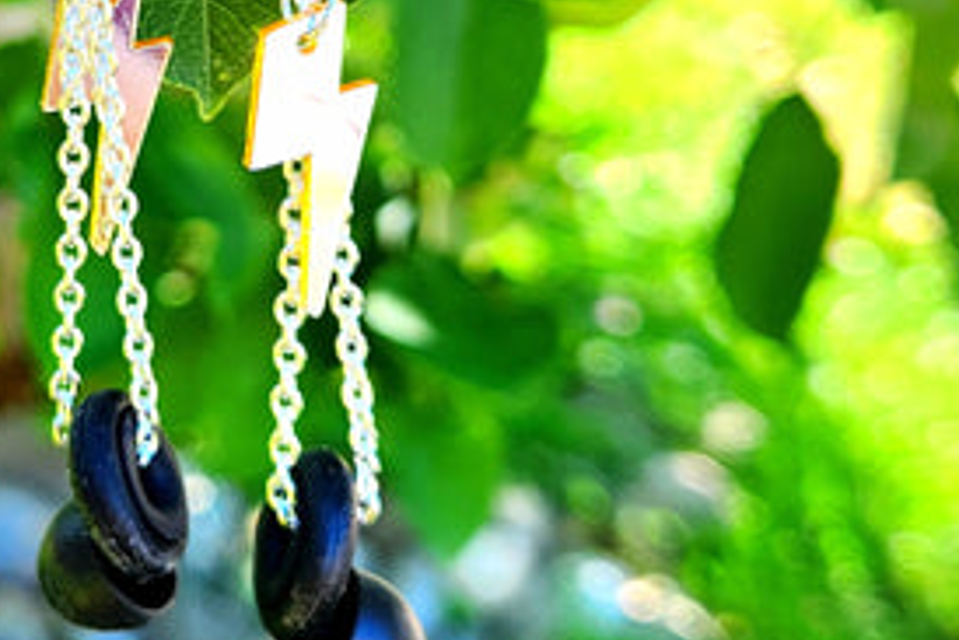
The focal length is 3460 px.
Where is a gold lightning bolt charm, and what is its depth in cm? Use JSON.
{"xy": [309, 134], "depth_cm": 26.8}
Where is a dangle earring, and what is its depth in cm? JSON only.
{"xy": [313, 274], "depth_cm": 28.1}
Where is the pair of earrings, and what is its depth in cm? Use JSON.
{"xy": [313, 278], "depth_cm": 28.1}
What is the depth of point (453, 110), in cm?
38.8
